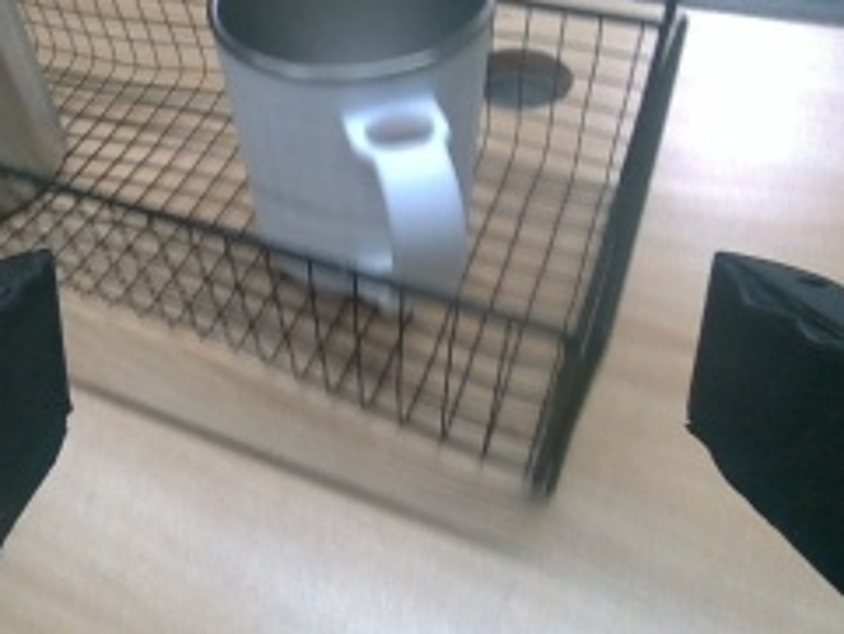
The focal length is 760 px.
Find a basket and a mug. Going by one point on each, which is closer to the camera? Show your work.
Basket: at (145, 169), depth ≈ 34.3 cm
Mug: at (351, 8), depth ≈ 27.1 cm
Compare the depths: 27.1 < 34.3
Answer: mug
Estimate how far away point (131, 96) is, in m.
0.38
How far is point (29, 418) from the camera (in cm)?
8.4
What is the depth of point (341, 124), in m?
0.21
